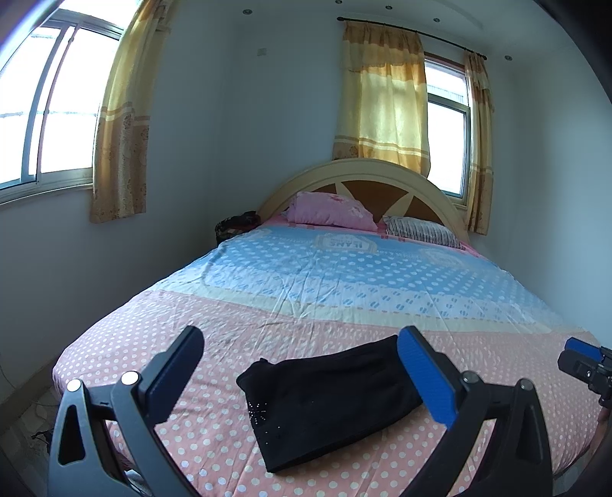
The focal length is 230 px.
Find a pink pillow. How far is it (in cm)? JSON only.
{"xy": [311, 207], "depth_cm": 152.9}
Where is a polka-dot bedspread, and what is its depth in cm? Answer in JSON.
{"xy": [268, 316], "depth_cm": 51.4}
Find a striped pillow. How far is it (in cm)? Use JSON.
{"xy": [411, 228], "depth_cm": 154.9}
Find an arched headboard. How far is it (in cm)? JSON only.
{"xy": [387, 189], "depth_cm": 178.4}
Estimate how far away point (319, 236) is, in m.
1.278
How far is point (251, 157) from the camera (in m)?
1.934
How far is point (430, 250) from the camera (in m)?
1.238
